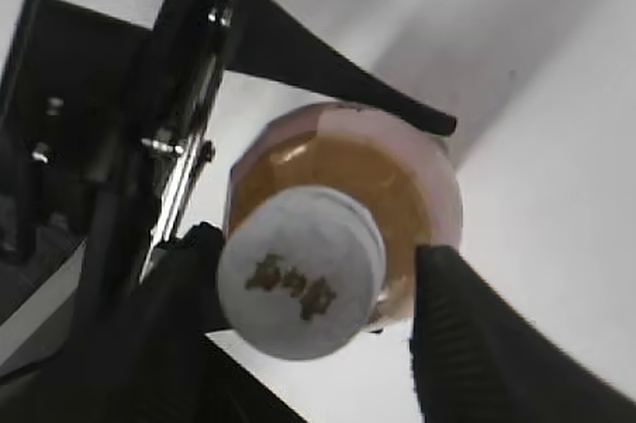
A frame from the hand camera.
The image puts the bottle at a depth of 153 mm.
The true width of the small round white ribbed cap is 32 mm.
